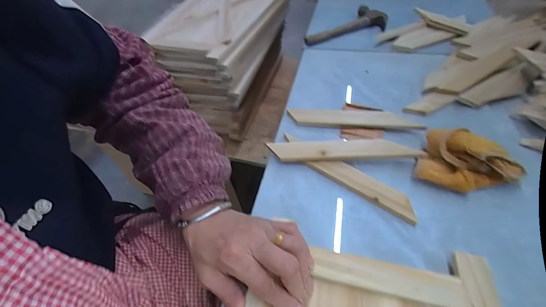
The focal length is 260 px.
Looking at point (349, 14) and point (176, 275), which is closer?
point (176, 275)

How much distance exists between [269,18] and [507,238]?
682 mm

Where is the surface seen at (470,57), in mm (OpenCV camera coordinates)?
(330, -160, 434)

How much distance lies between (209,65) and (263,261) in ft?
1.47

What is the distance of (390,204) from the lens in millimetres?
298

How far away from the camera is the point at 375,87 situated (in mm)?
452

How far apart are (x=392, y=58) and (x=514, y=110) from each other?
208mm

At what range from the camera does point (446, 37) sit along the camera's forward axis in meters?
0.52

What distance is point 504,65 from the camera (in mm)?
417

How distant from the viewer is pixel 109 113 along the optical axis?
251mm

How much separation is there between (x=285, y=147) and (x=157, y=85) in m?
0.17

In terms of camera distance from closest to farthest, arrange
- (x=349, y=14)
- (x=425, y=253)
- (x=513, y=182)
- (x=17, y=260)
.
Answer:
(x=17, y=260)
(x=425, y=253)
(x=513, y=182)
(x=349, y=14)

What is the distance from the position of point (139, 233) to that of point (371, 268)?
255 millimetres

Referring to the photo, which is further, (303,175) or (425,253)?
(303,175)

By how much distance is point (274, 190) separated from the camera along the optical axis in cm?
33.9

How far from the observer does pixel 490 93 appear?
398 mm

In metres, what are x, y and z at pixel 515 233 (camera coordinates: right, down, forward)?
(0.253, 0.084, 0.271)

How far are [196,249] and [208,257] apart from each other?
0.64 inches

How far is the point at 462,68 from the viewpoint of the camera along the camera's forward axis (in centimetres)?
42.4

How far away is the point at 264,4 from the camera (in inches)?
27.24

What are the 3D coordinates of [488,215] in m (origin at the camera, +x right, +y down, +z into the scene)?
(0.236, 0.068, 0.285)

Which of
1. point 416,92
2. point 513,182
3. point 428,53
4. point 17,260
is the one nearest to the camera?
point 17,260
